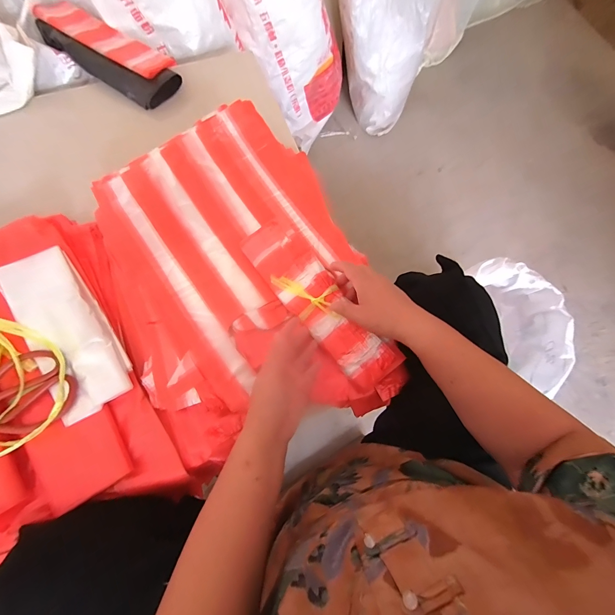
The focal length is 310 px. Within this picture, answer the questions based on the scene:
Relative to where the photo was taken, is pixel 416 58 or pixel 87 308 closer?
pixel 87 308

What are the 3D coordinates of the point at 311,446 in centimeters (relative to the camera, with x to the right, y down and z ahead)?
(1.2, 39.4, 86.9)

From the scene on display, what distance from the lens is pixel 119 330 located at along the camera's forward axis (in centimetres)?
50.1

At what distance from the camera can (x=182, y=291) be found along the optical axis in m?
0.49

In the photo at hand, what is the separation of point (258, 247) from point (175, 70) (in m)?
0.47

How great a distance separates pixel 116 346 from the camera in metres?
0.47

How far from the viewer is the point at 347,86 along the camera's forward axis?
1.15 meters

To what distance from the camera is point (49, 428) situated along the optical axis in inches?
16.53

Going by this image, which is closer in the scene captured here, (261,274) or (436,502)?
(436,502)

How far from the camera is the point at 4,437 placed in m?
0.41

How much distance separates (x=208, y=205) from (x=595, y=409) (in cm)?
120.0

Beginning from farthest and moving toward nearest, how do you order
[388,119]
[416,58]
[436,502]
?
1. [388,119]
2. [416,58]
3. [436,502]

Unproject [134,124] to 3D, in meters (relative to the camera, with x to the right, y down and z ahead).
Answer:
(-0.360, -0.380, 0.639)

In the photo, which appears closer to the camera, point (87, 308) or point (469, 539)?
point (469, 539)

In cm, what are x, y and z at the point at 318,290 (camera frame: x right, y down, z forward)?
(1.8, -2.6, 47.8)

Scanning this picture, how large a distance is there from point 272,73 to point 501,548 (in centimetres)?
111.0

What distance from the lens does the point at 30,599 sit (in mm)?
355

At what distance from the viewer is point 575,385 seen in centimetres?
92.0

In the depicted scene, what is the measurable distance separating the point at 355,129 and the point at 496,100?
1.912ft

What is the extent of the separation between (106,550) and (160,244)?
45.4cm

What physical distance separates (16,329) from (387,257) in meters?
0.93

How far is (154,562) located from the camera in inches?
18.33

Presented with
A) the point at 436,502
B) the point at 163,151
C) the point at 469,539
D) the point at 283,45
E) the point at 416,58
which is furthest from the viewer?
the point at 416,58
